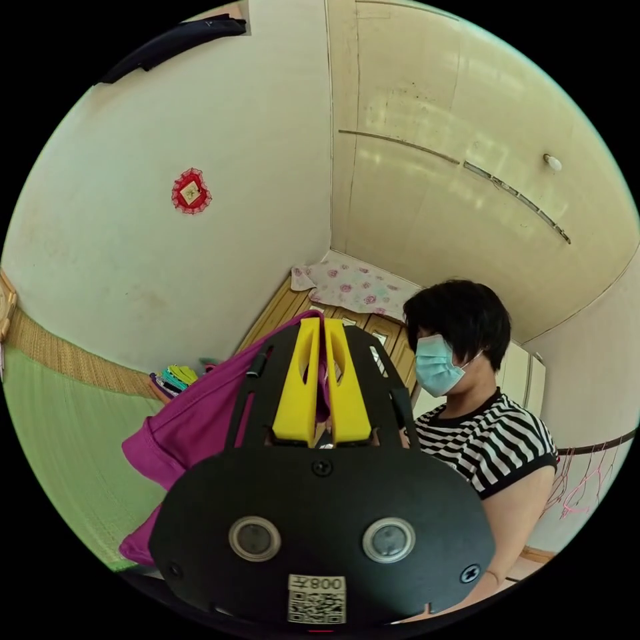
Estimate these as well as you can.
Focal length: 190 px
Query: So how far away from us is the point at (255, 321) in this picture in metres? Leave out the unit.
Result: 2.42
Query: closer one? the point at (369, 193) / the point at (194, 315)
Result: point at (194, 315)
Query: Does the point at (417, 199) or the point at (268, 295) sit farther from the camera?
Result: point at (268, 295)
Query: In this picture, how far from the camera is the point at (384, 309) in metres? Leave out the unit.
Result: 2.30
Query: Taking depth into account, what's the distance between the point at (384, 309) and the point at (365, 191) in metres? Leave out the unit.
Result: 1.59
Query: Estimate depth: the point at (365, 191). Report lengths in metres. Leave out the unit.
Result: 2.05
